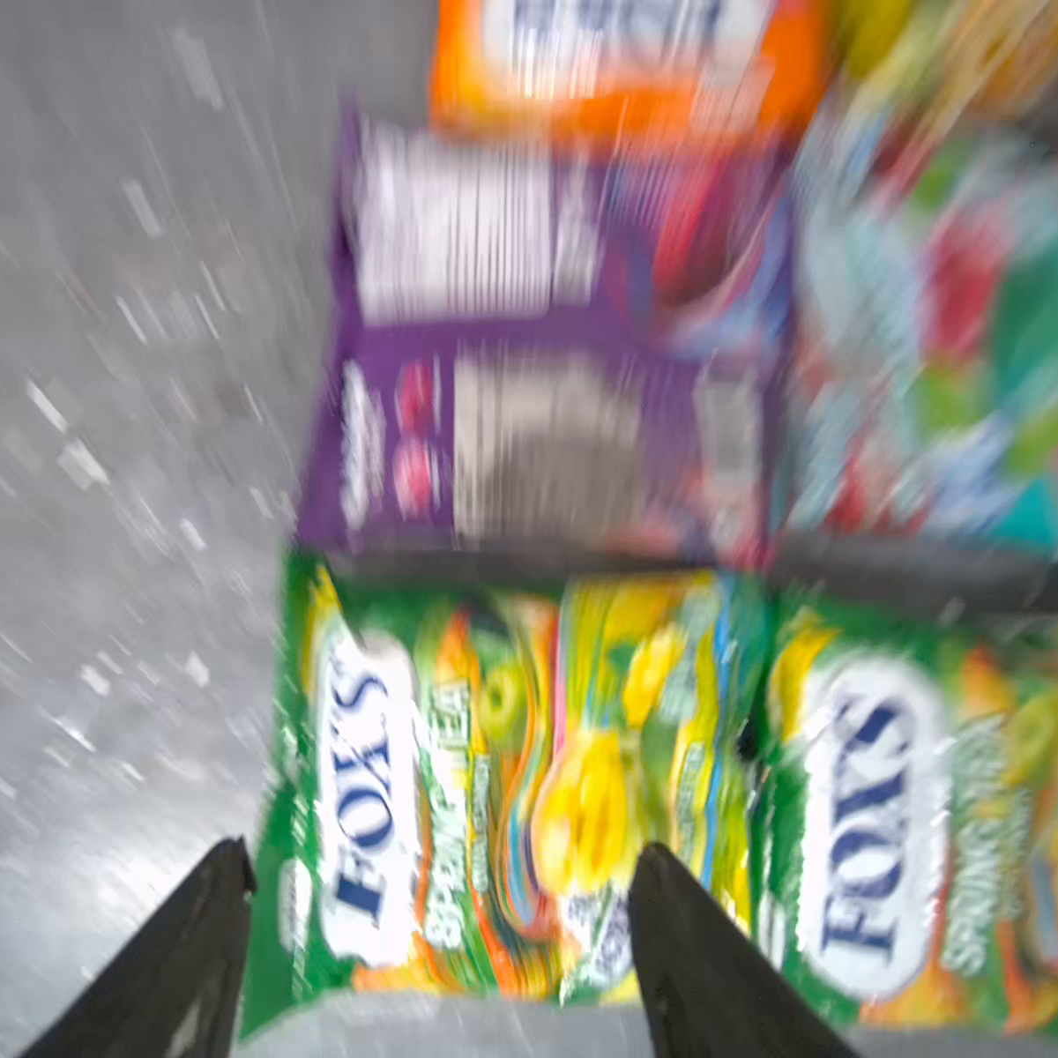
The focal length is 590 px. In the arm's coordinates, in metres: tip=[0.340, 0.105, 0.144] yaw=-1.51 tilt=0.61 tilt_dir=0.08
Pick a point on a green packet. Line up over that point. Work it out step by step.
Green packet: pixel (510, 733)
Where the gripper would land: (455, 759)
Offset right in the image ≈ 0.016 m
Offset up in the image ≈ 0.007 m
Image right, in the arm's axes = (cos(yaw), sin(yaw)) = (cos(-1.51), sin(-1.51)) = (0.061, -0.998)
Image up, in the arm's axes = (-sin(yaw), cos(yaw)) = (0.998, 0.061)
Move = offset right × image right + offset up × image up = 0.016 × (0.061, -0.998) + 0.007 × (0.998, 0.061) = (0.008, -0.016) m
New position = tip + move = (0.340, 0.105) + (0.008, -0.016) = (0.348, 0.089) m
Length of the move = √(0.008² + (-0.016)²) = 0.018 m
Lined up already (within 0.02 m)? 0.018 < 0.02, so yes
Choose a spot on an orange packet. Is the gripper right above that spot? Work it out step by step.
Orange packet: pixel (593, 71)
Where the gripper would land: (455, 759)
Offset right in the image ≈ 0.043 m
Offset up in the image ≈ 0.200 m
Image right, in the arm's axes = (cos(yaw), sin(yaw)) = (cos(-1.51), sin(-1.51)) = (0.061, -0.998)
Image up, in the arm's axes = (-sin(yaw), cos(yaw)) = (0.998, 0.061)
Move = offset right × image right + offset up × image up = 0.043 × (0.061, -0.998) + 0.200 × (0.998, 0.061) = (0.202, -0.031) m
New position = tip + move = (0.340, 0.105) + (0.202, -0.031) = (0.542, 0.074) m
Length of the move = √(0.202² + (-0.031)²) = 0.204 m
Lined up (within 0.02 m)? 0.204 ≥ 0.02, so no
